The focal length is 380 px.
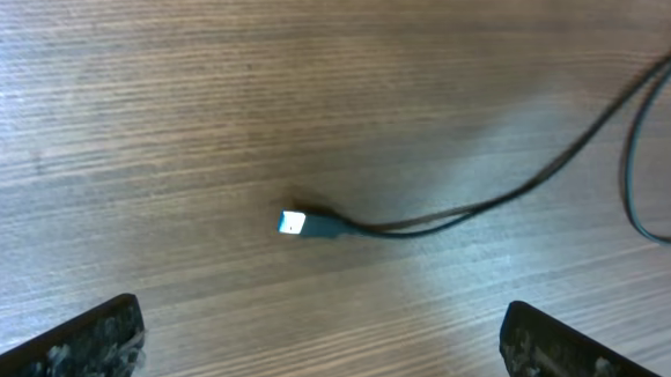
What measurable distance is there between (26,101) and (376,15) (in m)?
0.162

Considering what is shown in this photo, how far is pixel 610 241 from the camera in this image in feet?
0.973

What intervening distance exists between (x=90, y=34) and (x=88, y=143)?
0.047m

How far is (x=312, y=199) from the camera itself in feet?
0.683

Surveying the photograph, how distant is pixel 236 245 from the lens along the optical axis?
8.00 inches

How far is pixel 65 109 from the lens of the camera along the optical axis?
6.24 inches

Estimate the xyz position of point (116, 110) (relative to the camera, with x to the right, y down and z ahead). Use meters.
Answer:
(-0.098, -0.035, 0.165)

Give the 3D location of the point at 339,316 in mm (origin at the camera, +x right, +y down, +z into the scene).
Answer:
(2, 81, 240)

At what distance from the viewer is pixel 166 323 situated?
0.674 feet

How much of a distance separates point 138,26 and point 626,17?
0.908 feet

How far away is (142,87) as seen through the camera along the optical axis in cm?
16.5

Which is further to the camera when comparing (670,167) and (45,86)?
(670,167)

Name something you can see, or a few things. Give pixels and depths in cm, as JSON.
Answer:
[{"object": "table", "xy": [130, 113], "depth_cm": 16.7}, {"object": "plug", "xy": [293, 221], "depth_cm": 19.8}]

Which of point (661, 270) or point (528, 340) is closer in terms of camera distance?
point (528, 340)

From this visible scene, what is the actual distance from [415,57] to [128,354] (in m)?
0.181

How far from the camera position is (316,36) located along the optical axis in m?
0.181

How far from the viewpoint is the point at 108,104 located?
0.535 feet
